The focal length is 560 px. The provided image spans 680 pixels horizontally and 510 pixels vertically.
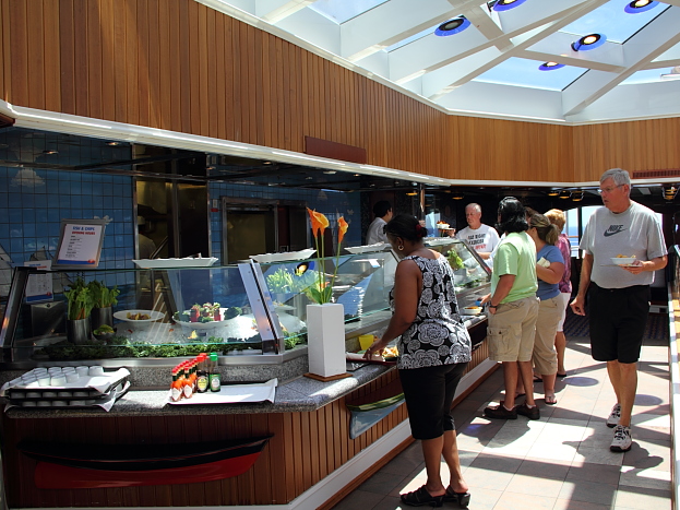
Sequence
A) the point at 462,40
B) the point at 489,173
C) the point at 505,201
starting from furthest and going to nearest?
the point at 489,173 > the point at 462,40 > the point at 505,201

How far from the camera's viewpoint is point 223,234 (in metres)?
6.69

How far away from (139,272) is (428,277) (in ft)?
5.31

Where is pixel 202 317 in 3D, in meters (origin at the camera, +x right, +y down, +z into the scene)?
(-0.77, 0.35, 3.18)

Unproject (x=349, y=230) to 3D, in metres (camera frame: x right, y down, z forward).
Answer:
(0.16, -0.38, 8.80)

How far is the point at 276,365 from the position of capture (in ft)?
9.90

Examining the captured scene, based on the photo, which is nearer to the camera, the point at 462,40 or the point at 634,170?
the point at 462,40

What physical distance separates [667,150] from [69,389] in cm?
985

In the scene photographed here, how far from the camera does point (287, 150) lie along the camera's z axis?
559cm

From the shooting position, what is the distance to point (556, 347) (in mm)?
5960

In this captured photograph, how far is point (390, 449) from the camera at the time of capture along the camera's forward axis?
12.8 ft

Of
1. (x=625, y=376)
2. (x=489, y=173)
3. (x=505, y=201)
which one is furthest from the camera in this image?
(x=489, y=173)

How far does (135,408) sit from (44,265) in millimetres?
2397

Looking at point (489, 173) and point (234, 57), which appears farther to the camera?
point (489, 173)

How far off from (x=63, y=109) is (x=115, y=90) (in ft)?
1.49

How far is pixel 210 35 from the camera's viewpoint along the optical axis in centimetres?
475

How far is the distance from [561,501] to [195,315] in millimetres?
2347

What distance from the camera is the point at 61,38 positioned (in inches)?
144

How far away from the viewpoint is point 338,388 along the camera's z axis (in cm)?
294

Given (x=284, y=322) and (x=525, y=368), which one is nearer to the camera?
(x=284, y=322)

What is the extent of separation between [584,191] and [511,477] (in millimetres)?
9000

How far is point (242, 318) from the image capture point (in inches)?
125

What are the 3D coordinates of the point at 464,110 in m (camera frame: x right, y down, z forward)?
(2.06, -2.38, 9.24)
